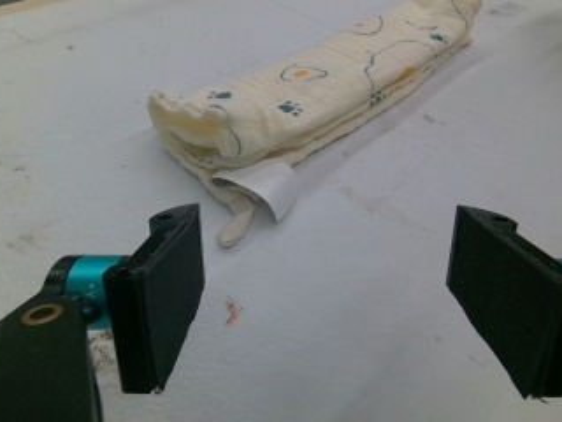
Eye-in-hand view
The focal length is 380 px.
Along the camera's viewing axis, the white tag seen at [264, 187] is 18.9 centimetres out.
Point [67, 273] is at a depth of 7.8 centimetres.
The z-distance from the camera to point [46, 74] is 27.9 centimetres.
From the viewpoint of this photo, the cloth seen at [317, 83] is 24.0 centimetres away.
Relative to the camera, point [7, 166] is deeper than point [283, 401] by 7.7 centimetres.
